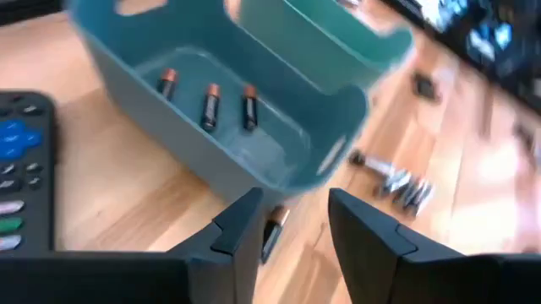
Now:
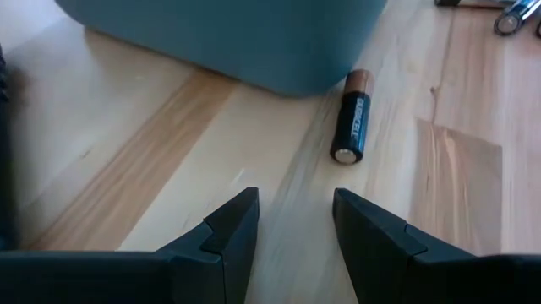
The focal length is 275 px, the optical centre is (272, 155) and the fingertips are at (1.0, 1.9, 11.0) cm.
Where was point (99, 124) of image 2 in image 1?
[112, 193]
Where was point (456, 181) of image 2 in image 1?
[310, 289]
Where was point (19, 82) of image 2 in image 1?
[62, 139]
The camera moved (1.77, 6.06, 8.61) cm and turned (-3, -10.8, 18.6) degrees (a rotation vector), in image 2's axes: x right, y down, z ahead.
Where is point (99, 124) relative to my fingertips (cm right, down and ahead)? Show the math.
Same point in image 1: (112, 193)
Lens distortion: small
Corrected for the turn = (112, 193) rotated by (3, 10.8, -18.6) degrees = (191, 213)
Disparity in x = 191 - 99 = 92 px
Pixels from centre = 191 - 272 = -81 px
Depth = (focal length * move right - pixels from centre * move ahead) / disparity = (275 * 1.77 - (-81) * 8.61) / 92 = (486.75 - (-697.41)) / 92 = 1184.16 / 92 = 12.9 cm
Right of the camera: about -8.3 cm
Down from the camera: about -1.5 cm
Offset = (right, down, depth) - fingertips = (-8.3, -1.5, 12.9) - (1.0, 1.9, 11.0) = (-9.3, -3.4, 1.9) cm
Between the fingers? no
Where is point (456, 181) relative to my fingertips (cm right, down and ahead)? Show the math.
Same point in image 1: (310, 289)
Lens distortion: small
Corrected for the turn = (310, 289) rotated by (3, 10.8, -18.6) degrees = (403, 251)
Disparity in y = 251 - 181 = 70 px
Pixels from centre = 251 - 155 = 96 px
Depth = (focal length * move down - pixels from centre * move ahead) / disparity = (275 * 6.06 - 96 * 8.61) / 70 = (1666.5 - 826.56) / 70 = 839.94 / 70 = 12.0 cm
Right of the camera = (x - centre x) * depth / focal length = (456 - 272) * 12.0 / 275 = 8.0 cm
Down from the camera = (y - centre y) * depth / focal length = (181 - 155) * 12.0 / 275 = 1.1 cm
Offset = (right, down, depth) - fingertips = (8.0, 1.1, 12.0) - (1.0, 1.9, 11.0) = (7.0, -0.8, 1.0) cm
Between the fingers? no
